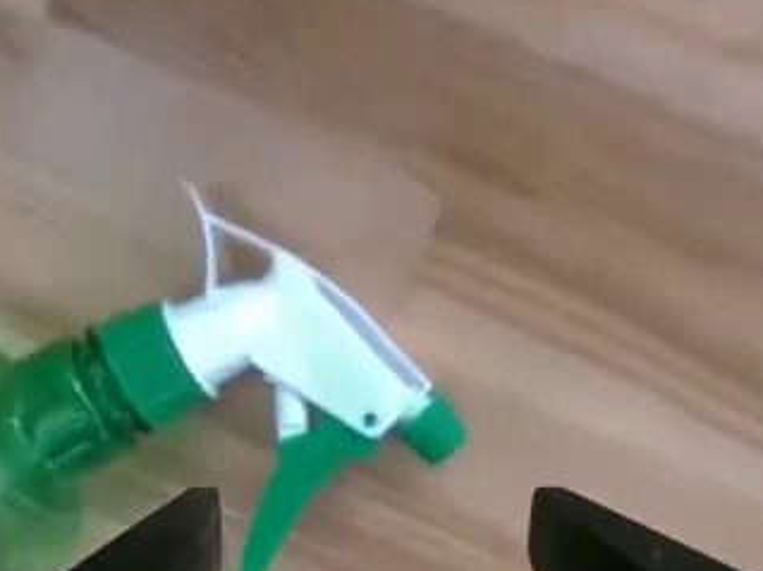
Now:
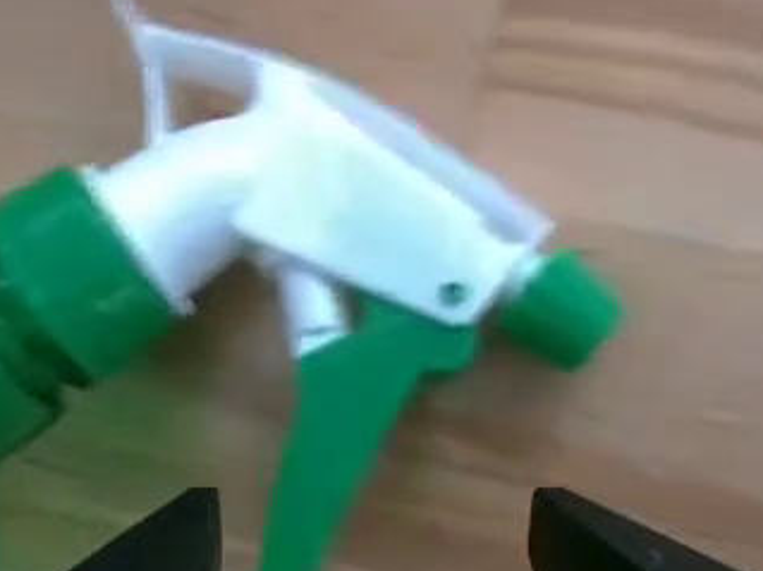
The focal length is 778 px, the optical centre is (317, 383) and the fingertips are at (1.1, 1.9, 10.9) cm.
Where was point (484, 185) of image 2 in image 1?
[398, 353]
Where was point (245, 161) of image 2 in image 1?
[261, 316]
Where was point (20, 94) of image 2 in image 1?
[108, 203]
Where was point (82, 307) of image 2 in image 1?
[153, 396]
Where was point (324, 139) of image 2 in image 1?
[308, 309]
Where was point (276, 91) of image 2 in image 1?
[283, 272]
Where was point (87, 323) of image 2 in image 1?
[154, 404]
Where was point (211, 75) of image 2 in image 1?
[244, 247]
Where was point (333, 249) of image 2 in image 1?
[306, 381]
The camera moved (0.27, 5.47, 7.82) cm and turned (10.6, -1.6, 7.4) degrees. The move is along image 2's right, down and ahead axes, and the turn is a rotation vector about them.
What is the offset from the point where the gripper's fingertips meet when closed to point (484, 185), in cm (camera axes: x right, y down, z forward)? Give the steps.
In image 1: (398, 353)
Lens distortion: small
Corrected for the turn = (398, 353) rotated by (-10.6, 1.6, -7.4) degrees = (426, 486)
Disparity in y = 486 − 185 = 301 px
Pixels from centre = 486 − 383 = 103 px
Depth = (focal length × move down − pixels from centre × move ahead) / disparity = (778 × 5.47 − 103 × 7.82) / 301 = (4255.66 − 805.46) / 301 = 3450.2 / 301 = 11.5 cm
Right of the camera = (x − centre x) × depth / focal length = (484 − 317) × 11.5 / 778 = 2.5 cm
Down from the camera = (y − centre y) × depth / focal length = (185 − 383) × 11.5 / 778 = -2.9 cm
Offset = (right, down, depth) − fingertips = (2.5, -2.9, 11.5) − (1.1, 1.9, 10.9) = (1.4, -4.8, 0.6) cm
Between the fingers? no
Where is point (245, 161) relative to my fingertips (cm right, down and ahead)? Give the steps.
In image 1: (261, 316)
Lens distortion: small
Corrected for the turn = (261, 316) rotated by (-10.6, 1.6, -7.4) degrees = (284, 466)
Disparity in y = 466 − 161 = 305 px
Pixels from centre = 466 − 383 = 83 px
Depth = (focal length × move down − pixels from centre × move ahead) / disparity = (778 × 5.47 − 83 × 7.82) / 305 = (4255.66 − 649.06) / 305 = 3606.6 / 305 = 11.8 cm
Right of the camera = (x − centre x) × depth / focal length = (245 − 317) × 11.8 / 778 = -1.1 cm
Down from the camera = (y − centre y) × depth / focal length = (161 − 383) × 11.8 / 778 = -3.4 cm
Offset = (right, down, depth) − fingertips = (-1.1, -3.4, 11.8) − (1.1, 1.9, 10.9) = (-2.2, -5.3, 0.9) cm
Between the fingers? no
